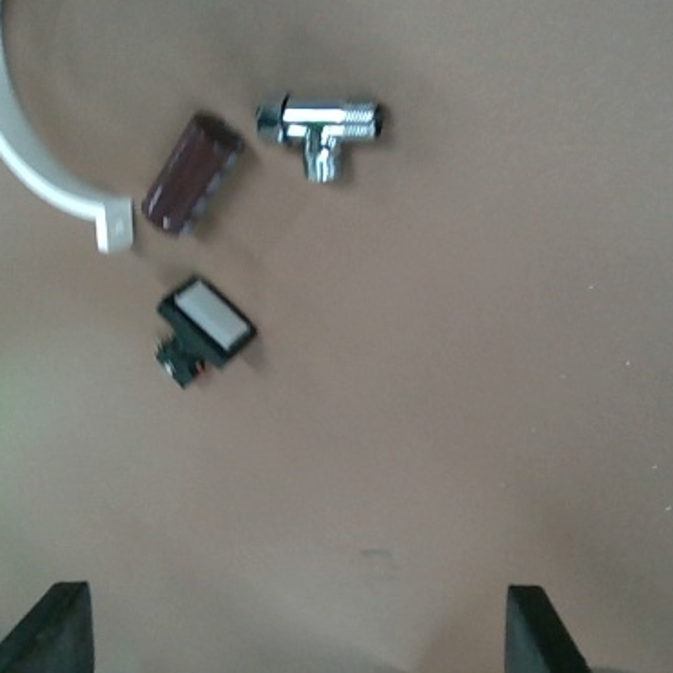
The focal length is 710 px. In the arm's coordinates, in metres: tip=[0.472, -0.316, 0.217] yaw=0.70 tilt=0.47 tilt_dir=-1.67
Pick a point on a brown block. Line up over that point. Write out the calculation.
Brown block: pixel (195, 175)
Spot straight below the gripper: (470, 312)
Gap right in the picture ≈ -0.136 m
Gap up in the picture ≈ 0.068 m
Picture right, in the arm's axes = (cos(yaw), sin(yaw)) = (cos(0.70), sin(0.70)) = (0.765, 0.644)
Picture up, in the arm's axes = (-sin(yaw), cos(yaw)) = (-0.644, 0.765)
Move = gap right × picture right + gap up × picture up = -0.136 × (0.765, 0.644) + 0.068 × (-0.644, 0.765) = (-0.148, -0.036) m
New position = tip + move = (0.472, -0.316) + (-0.148, -0.036) = (0.324, -0.352) m
Length of the move = √((-0.148)² + (-0.036)²) = 0.152 m
Lined up already (within 0.02 m)? 0.152 ≥ 0.02, so no
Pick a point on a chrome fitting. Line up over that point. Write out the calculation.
Chrome fitting: pixel (320, 124)
Spot straight below the gripper: (470, 312)
Gap right in the picture ≈ -0.070 m
Gap up in the picture ≈ 0.093 m
Picture right, in the arm's axes = (cos(yaw), sin(yaw)) = (cos(0.70), sin(0.70)) = (0.765, 0.644)
Picture up, in the arm's axes = (-sin(yaw), cos(yaw)) = (-0.644, 0.765)
Move = gap right × picture right + gap up × picture up = -0.070 × (0.765, 0.644) + 0.093 × (-0.644, 0.765) = (-0.113, 0.026) m
New position = tip + move = (0.472, -0.316) + (-0.113, 0.026) = (0.359, -0.290) m
Length of the move = √((-0.113)² + 0.026²) = 0.116 m
Lined up already (within 0.02 m)? 0.116 ≥ 0.02, so no
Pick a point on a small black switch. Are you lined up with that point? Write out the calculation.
Small black switch: pixel (204, 327)
Spot straight below the gripper: (470, 312)
Gap right in the picture ≈ -0.140 m
Gap up in the picture ≈ -0.014 m
Picture right, in the arm's axes = (cos(yaw), sin(yaw)) = (cos(0.70), sin(0.70)) = (0.765, 0.644)
Picture up, in the arm's axes = (-sin(yaw), cos(yaw)) = (-0.644, 0.765)
Move = gap right × picture right + gap up × picture up = -0.140 × (0.765, 0.644) + (-0.014) × (-0.644, 0.765) = (-0.098, -0.101) m
New position = tip + move = (0.472, -0.316) + (-0.098, -0.101) = (0.374, -0.417) m
Length of the move = √((-0.098)² + (-0.101)²) = 0.141 m
Lined up (within 0.02 m)? 0.141 ≥ 0.02, so no
